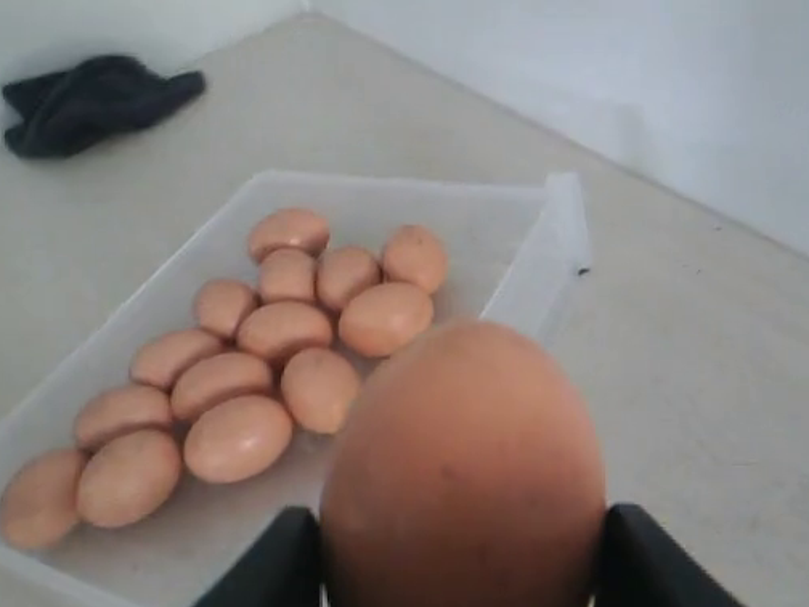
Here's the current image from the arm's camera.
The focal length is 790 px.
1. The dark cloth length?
20.2 centimetres
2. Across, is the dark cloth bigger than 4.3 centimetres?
Yes
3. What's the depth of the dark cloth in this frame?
77.7 centimetres
